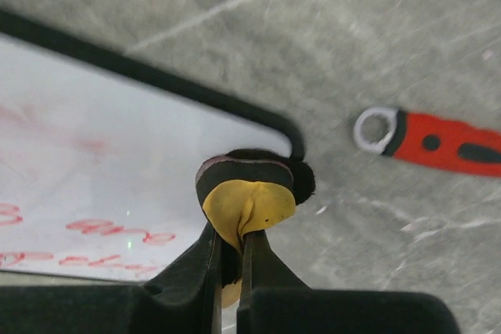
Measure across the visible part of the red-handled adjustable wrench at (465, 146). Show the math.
Real size ≈ 3.3 cm
Endpoints: (460, 172), (470, 125)
Size in pixels = √((470 - 460)² + (172 - 125)²) = 48 px
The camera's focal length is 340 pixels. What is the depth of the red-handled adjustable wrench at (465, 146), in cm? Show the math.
Depth = focal length · real size / size in pixels = 340 · 3.3 / 48 = 23.4 cm
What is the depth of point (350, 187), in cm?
25.2
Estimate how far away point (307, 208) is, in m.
0.256
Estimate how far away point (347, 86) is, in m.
0.225
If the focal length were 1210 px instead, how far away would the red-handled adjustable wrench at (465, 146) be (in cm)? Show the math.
Depth = focal length · real size / size in pixels = 1210 · 3.3 / 48 = 83.2 cm
